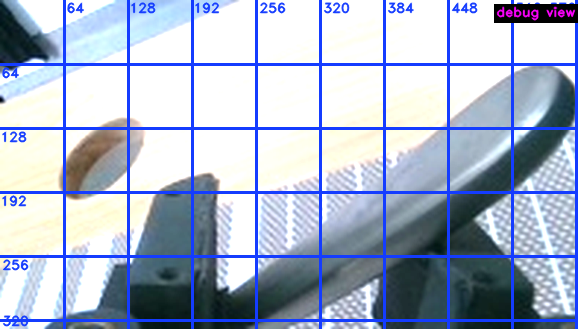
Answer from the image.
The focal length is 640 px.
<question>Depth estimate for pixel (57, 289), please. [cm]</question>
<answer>About 24.7 cm from the camera.</answer>
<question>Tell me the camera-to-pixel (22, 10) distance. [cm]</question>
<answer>Looks like 187.0 cm.</answer>
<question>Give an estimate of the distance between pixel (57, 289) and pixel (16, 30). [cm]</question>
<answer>Approximately 184.5 cm.</answer>
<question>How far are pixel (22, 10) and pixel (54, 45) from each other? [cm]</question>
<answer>Looks like 13.4 cm.</answer>
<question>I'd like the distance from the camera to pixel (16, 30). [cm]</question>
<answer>I'd estimate 188.1 cm.</answer>
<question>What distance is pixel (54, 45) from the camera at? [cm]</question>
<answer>The depth is 192.4 cm.</answer>
